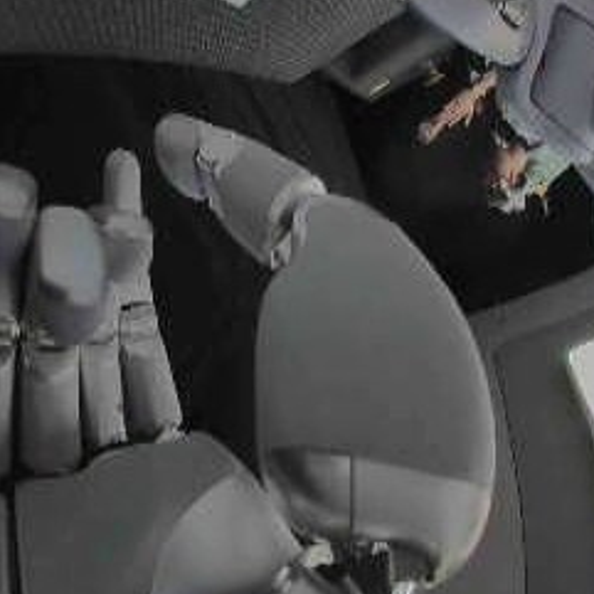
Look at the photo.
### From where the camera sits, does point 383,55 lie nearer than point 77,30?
No.

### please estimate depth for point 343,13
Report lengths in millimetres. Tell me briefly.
Approximately 476 mm.

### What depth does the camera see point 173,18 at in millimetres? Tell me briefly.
It's 255 mm away.

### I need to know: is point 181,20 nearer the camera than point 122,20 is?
No.

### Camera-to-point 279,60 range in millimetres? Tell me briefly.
548 mm from the camera.

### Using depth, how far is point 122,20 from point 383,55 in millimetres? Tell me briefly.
Approximately 1588 mm.

